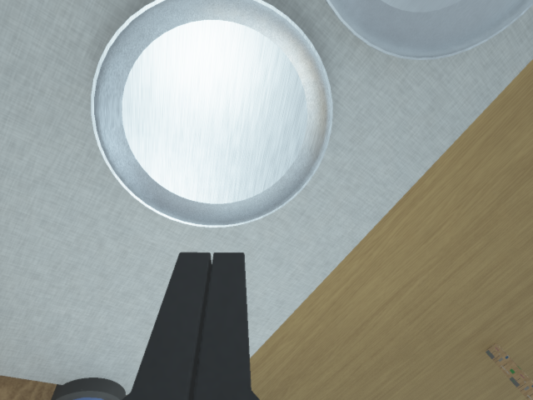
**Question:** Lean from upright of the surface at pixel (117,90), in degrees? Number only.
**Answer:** 57

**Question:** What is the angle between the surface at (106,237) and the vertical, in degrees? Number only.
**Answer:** 90

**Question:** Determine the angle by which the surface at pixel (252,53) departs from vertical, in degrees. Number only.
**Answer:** 90

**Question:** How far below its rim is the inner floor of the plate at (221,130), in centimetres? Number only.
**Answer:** 1.5

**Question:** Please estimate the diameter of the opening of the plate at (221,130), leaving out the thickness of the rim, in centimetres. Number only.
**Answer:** 18.8

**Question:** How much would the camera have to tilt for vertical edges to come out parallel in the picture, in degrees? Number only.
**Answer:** 58

